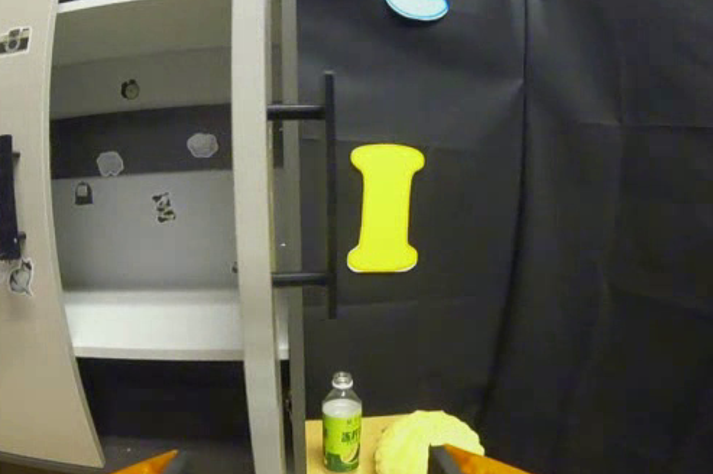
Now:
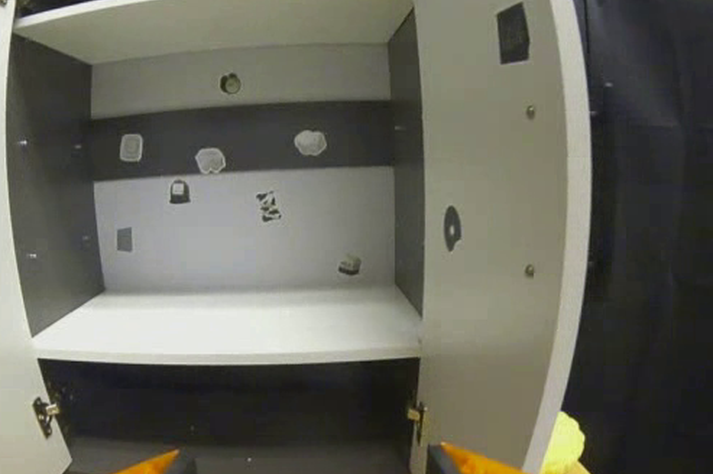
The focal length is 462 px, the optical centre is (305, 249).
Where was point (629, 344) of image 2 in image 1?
[559, 353]
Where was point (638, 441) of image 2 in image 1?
[572, 450]
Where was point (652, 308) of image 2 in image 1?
[583, 316]
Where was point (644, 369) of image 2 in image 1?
[575, 380]
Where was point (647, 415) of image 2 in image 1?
[579, 428]
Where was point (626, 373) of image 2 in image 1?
[556, 383]
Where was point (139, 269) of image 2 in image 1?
hidden
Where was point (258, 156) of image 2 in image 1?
[154, 159]
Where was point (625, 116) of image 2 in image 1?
[560, 114]
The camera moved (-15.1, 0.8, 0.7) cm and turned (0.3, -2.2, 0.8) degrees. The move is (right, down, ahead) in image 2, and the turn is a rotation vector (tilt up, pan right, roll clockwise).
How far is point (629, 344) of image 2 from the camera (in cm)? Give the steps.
In image 1: (559, 353)
Lens distortion: too large to triangulate
Depth by eye ≈ 84.9 cm
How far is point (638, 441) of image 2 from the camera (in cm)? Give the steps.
In image 1: (572, 450)
Lens distortion: too large to triangulate
Depth by eye ≈ 80.3 cm
